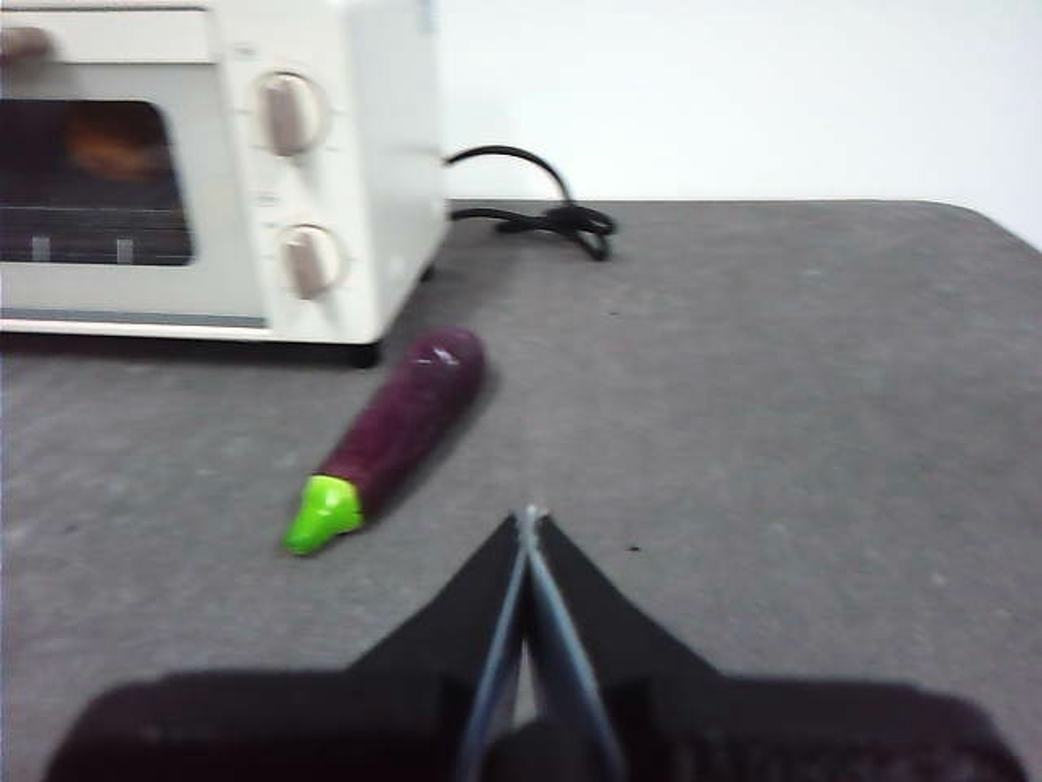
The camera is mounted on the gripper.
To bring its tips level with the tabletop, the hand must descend 0.130 m.
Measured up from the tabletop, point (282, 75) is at 0.170 m.
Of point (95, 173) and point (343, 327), point (343, 327) is lower.
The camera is 0.220 m above the tabletop.
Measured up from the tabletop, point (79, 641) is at 0.000 m.
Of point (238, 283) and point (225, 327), point (238, 283) is higher.
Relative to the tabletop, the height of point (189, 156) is 0.130 m.
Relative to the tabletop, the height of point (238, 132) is 0.143 m.
